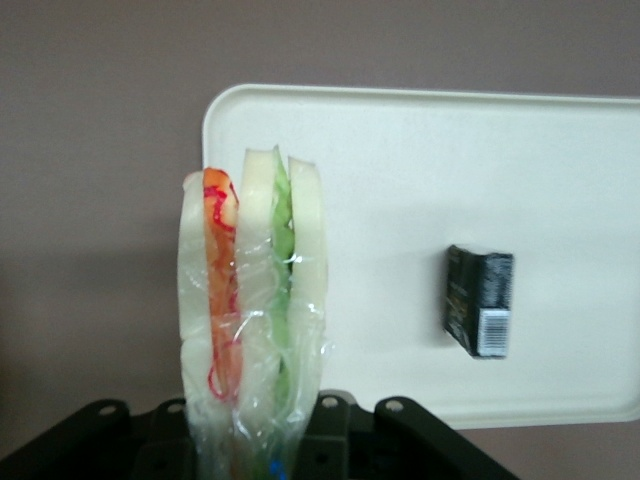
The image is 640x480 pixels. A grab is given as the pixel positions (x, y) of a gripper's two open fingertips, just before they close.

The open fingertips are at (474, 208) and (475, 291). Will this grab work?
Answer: No

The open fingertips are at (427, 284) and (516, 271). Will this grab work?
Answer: Yes

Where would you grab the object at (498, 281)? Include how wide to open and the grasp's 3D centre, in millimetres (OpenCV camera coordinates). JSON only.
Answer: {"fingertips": [[424, 302], [517, 291]], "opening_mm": 72, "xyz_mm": [111, 38, 288]}

